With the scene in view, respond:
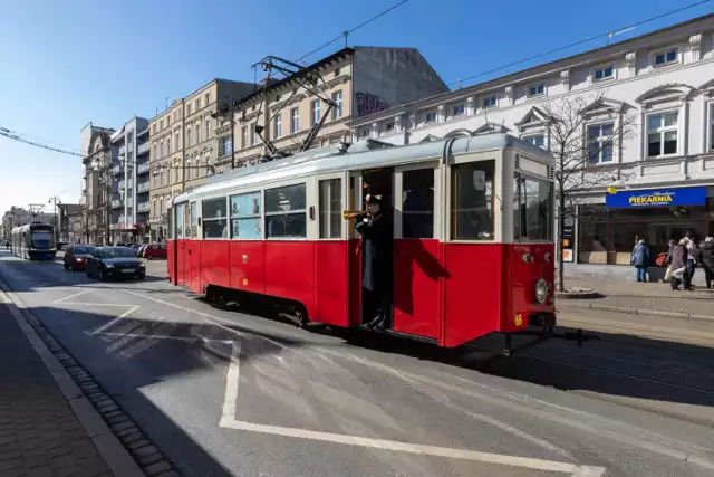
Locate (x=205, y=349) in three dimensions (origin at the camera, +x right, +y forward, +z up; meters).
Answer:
(-2.31, 7.04, -1.69)

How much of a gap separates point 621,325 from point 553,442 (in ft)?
22.1

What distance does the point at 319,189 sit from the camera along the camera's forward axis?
6.97 metres

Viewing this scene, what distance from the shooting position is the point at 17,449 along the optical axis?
3.65 meters

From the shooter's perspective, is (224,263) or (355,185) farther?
(224,263)

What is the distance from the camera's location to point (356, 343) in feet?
23.9

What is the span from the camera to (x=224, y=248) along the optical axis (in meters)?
9.66

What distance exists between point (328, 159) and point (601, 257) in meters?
15.7

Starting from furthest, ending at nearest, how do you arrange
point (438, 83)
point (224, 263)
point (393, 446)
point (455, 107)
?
point (438, 83)
point (455, 107)
point (224, 263)
point (393, 446)

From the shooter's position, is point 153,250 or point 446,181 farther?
point 153,250

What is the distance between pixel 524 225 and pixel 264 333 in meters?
4.87

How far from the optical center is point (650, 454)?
363cm

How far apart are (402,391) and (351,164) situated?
3164mm

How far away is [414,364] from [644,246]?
1379 centimetres

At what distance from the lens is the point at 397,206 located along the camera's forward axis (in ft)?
20.0

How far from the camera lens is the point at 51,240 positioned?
39625 mm

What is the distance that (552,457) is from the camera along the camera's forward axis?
3574 mm

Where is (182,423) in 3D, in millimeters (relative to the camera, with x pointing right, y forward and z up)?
(-1621, 4273, -1720)

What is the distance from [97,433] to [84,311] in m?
8.23

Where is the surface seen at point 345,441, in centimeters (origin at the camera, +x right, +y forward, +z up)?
(-10, 387, -171)

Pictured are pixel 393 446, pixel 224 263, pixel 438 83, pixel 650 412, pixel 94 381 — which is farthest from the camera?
pixel 438 83

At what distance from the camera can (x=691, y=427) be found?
415 cm

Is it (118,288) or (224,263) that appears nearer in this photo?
(224,263)
